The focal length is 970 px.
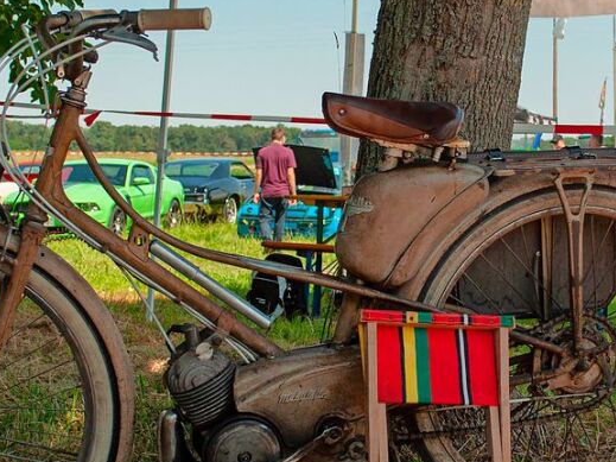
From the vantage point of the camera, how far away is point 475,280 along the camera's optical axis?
110 inches

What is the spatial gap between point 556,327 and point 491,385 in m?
0.46

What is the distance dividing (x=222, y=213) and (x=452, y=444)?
14.0m

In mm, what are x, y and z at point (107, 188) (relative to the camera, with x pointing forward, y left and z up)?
(2600, 541, 115)

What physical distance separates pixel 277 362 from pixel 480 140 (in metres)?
1.28

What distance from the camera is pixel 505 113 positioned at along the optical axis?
347 centimetres

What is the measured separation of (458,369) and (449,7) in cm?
144

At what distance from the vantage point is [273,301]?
3.67 m

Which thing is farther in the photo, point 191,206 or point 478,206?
point 191,206

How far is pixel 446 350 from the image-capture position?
7.79 ft

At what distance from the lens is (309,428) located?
8.28 feet

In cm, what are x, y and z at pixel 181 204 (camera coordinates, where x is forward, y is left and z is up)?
(1516, 199, 41)

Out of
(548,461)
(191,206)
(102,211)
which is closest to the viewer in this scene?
(548,461)

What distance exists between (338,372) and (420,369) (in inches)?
10.0

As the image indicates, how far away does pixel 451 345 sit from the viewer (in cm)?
238

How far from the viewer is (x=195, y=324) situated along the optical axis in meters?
2.62

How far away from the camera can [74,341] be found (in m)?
2.40

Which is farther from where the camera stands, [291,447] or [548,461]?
[548,461]

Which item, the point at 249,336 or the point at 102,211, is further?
the point at 102,211

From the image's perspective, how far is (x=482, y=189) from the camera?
261 cm

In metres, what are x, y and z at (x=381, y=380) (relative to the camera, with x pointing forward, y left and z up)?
(2.34, -0.17, -0.35)

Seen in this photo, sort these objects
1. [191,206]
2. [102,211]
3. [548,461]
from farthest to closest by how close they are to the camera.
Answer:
[191,206] > [102,211] > [548,461]

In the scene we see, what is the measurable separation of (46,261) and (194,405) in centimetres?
52
